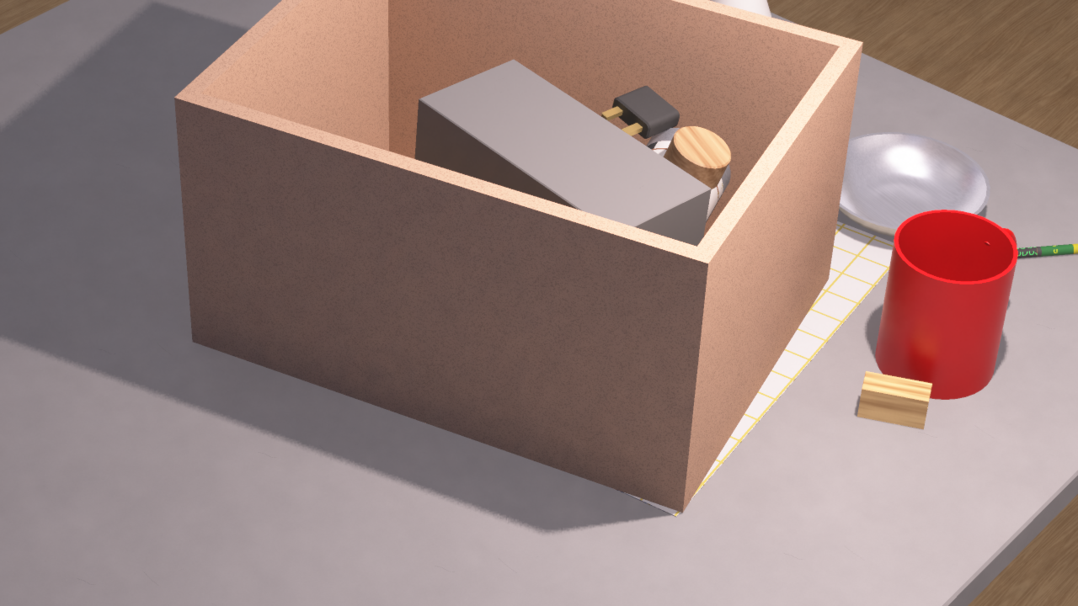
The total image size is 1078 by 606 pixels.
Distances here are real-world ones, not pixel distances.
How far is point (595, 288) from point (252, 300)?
291mm

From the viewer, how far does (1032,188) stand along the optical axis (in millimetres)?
1947

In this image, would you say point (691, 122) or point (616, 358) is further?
point (691, 122)

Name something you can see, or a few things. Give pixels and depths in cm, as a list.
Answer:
- box (557, 152): 162.7 cm
- bowl (908, 180): 194.0 cm

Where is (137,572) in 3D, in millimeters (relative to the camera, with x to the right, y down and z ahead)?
(-269, 181, 1561)

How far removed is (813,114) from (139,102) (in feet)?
2.142

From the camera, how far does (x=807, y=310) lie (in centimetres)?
180.1

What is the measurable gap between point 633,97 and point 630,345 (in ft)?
0.843

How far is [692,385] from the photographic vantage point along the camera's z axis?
61.10 inches

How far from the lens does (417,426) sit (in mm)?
1686

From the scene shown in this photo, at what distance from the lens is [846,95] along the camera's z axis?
5.592ft

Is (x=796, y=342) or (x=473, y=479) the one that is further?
(x=796, y=342)

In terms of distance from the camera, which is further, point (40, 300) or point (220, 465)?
point (40, 300)

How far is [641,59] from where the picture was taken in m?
1.781

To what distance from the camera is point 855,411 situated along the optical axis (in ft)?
5.629

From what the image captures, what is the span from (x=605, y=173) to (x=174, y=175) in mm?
462

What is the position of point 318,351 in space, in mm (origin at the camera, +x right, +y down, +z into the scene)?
(-160, 35, 1694)

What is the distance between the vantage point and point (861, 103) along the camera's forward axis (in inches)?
80.26
